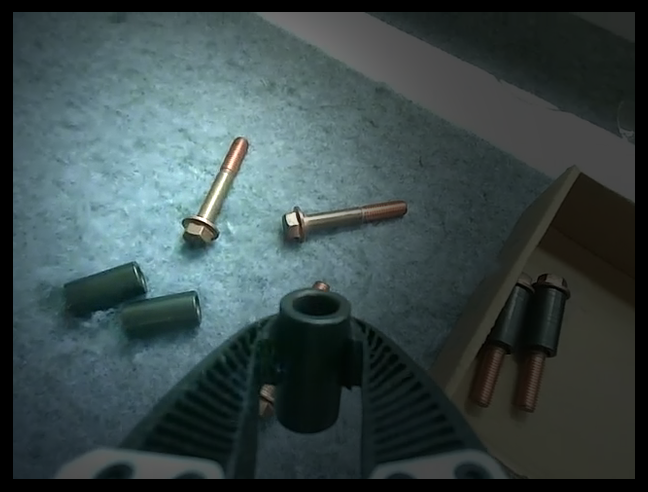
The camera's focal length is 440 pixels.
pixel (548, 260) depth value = 27 cm.
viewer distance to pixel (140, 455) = 7 cm.
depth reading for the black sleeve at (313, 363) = 12 cm.
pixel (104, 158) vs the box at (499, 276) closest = The box at (499, 276).
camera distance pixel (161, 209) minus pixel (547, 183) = -4 cm.
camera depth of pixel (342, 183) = 28 cm.
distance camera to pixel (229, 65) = 31 cm.
